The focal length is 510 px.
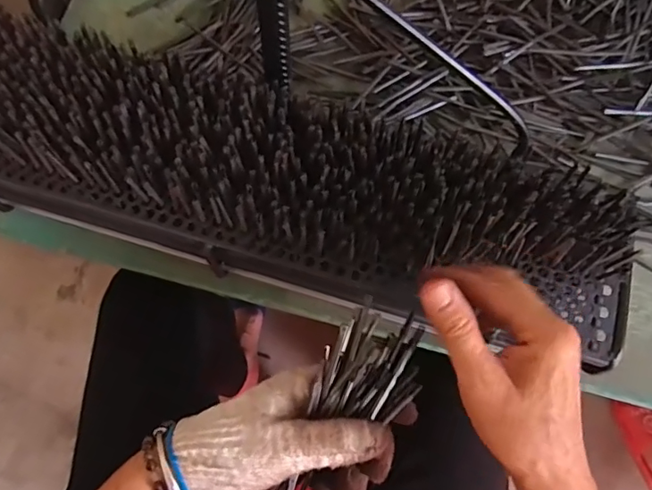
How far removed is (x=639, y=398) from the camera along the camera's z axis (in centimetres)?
44.7

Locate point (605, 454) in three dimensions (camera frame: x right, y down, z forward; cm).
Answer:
(51.3, 38.5, 94.5)

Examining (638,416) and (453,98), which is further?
(638,416)

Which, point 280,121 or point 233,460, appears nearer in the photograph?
point 233,460

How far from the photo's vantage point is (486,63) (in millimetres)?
524

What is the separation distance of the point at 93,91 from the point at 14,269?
830 millimetres

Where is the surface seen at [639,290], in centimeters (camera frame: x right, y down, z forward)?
(28.8, 4.2, 47.5)

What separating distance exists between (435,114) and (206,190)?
0.260 metres

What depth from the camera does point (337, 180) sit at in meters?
0.365

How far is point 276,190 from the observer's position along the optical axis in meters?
0.364

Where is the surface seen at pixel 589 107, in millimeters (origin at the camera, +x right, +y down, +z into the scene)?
(264, -137, 519)

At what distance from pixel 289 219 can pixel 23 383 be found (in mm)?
924

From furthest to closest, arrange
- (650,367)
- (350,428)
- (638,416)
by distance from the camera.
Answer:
(638,416) → (650,367) → (350,428)

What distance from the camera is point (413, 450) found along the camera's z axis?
0.480 meters

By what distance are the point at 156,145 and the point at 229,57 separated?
187 millimetres

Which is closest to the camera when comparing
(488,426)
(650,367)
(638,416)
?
(488,426)

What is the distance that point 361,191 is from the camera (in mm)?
363

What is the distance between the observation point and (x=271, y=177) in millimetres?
367

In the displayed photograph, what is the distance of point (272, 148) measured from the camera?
37.3cm

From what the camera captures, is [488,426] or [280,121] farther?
[280,121]

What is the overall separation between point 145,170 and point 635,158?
451mm

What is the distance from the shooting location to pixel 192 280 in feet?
1.519

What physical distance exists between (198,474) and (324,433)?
73 millimetres
